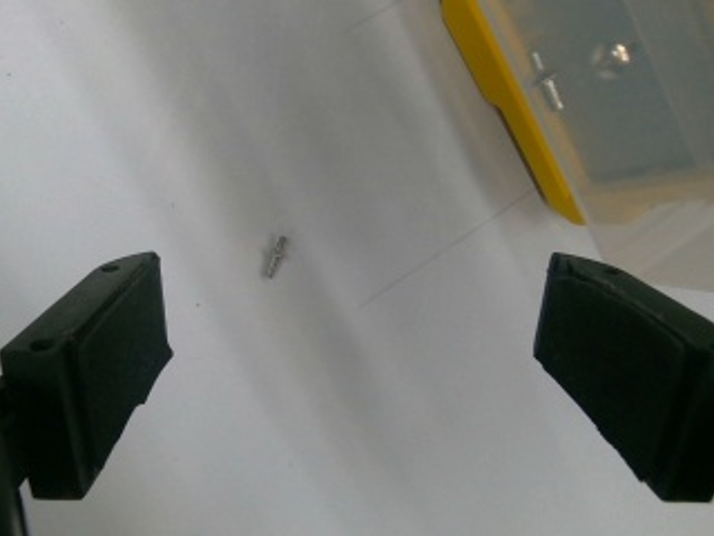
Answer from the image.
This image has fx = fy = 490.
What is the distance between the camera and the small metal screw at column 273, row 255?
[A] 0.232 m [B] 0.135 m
[A] 0.232 m
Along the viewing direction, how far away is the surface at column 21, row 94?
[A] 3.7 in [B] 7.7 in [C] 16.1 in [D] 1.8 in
[B] 7.7 in
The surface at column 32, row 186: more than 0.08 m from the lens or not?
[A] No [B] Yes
[B] Yes
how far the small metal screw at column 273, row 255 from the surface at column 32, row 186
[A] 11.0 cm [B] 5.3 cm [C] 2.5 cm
[A] 11.0 cm
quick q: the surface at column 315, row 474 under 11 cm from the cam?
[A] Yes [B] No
[B] No
